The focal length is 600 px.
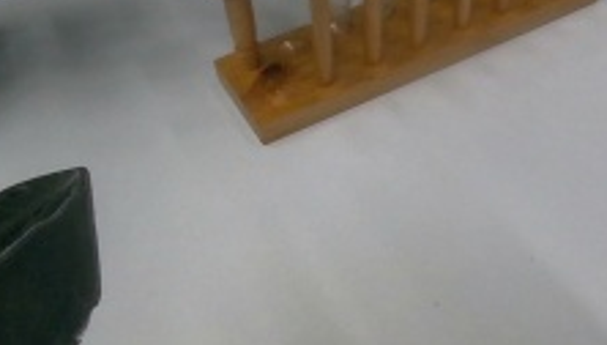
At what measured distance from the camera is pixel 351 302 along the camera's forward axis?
249 mm

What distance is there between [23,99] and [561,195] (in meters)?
0.309

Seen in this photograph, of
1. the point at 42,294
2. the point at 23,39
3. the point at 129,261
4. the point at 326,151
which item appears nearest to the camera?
the point at 42,294

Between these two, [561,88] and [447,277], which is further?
[561,88]

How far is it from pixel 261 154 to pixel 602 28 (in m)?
0.224

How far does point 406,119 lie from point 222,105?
105 millimetres

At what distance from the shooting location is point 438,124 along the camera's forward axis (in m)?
0.313

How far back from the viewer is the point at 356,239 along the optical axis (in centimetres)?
26.9

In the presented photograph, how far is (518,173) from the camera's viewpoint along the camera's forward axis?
28.6 centimetres

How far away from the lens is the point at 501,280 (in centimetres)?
24.8

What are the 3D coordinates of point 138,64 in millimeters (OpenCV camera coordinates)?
(-104, -68, 376)

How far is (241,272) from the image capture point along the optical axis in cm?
26.5

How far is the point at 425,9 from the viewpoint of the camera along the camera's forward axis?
32.0cm

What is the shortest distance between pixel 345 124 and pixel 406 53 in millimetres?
56

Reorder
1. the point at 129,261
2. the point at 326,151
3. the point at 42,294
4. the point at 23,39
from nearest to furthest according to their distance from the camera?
the point at 42,294 → the point at 129,261 → the point at 326,151 → the point at 23,39

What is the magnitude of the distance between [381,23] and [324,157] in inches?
3.05

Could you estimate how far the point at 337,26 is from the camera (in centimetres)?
35.2

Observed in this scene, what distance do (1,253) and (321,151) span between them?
0.808 feet

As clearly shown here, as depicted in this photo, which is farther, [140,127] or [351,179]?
[140,127]

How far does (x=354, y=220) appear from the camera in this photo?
27.8 centimetres

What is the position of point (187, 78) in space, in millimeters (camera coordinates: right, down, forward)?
(-70, -58, 363)

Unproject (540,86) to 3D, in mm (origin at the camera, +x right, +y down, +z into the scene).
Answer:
(132, -48, 326)

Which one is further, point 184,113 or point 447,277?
point 184,113
